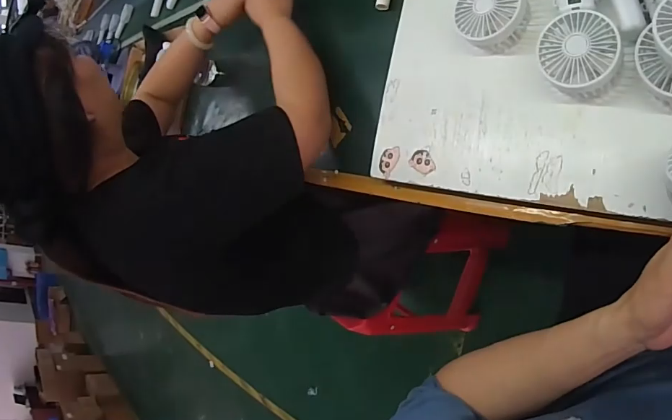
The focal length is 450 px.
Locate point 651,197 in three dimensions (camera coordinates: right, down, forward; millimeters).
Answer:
(284, -6, 333)

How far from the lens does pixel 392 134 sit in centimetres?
56.3

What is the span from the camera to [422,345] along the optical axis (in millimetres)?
1393

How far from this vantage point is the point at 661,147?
326 millimetres

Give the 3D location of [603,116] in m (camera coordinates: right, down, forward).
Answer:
(0.258, -0.089, 0.370)

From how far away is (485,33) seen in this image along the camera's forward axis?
1.423 ft

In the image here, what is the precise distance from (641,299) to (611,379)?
16.6 cm

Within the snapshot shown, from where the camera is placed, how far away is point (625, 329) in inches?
10.45

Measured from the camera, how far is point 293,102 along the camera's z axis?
2.111 feet

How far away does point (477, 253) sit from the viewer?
113.5 cm

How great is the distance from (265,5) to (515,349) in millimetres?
652

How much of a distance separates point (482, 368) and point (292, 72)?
0.501 m

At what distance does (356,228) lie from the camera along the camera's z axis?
81.2 cm

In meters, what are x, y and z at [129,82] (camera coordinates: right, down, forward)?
(-0.805, -0.438, 1.504)

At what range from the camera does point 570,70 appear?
14.27 inches
